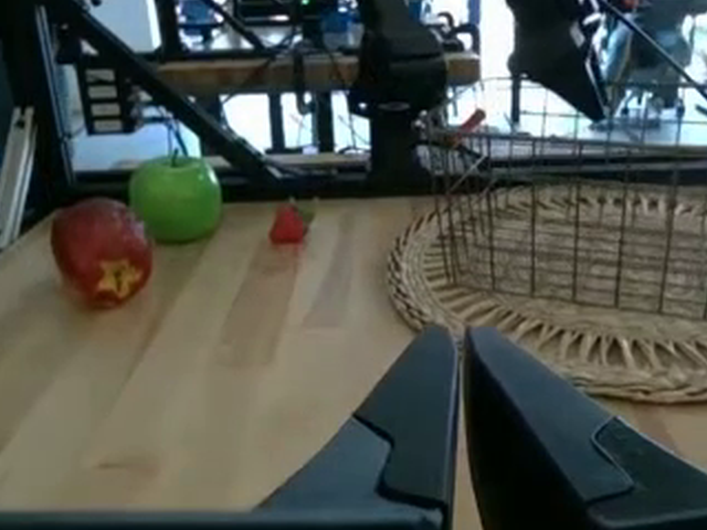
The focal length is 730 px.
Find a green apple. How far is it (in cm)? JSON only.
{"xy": [175, 191], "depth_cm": 62.0}
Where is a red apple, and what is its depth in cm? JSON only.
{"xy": [102, 250], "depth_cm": 50.8}
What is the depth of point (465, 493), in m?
0.336
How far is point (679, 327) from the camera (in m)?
0.456
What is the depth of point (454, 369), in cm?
8.9
